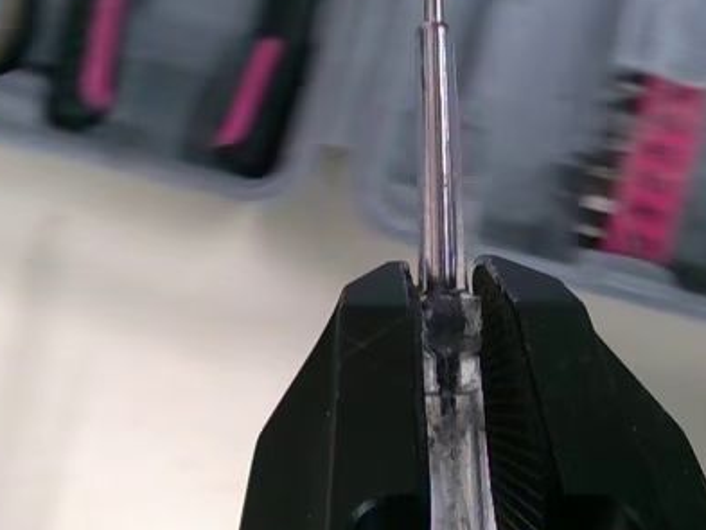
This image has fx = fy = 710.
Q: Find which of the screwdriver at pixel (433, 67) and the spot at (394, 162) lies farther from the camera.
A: That would be the spot at (394, 162).
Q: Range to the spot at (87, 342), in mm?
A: Approximately 178 millimeters.
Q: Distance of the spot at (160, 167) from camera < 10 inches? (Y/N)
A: Y
